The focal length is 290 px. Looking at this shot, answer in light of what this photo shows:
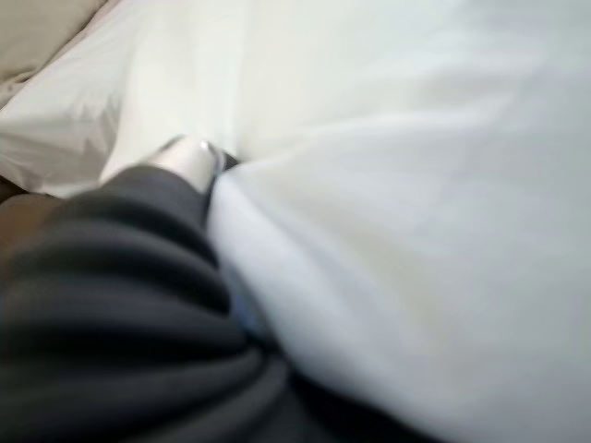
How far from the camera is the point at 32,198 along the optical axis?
556 millimetres

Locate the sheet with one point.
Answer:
(397, 204)
